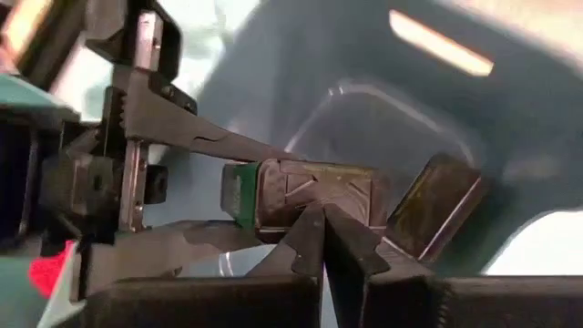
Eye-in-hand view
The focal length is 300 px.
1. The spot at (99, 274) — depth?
12 cm
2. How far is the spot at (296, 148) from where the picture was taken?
26 cm
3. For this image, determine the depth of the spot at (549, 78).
13 cm
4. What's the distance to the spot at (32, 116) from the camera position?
11 cm
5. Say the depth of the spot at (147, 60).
13 cm
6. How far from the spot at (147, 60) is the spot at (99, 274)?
9 cm
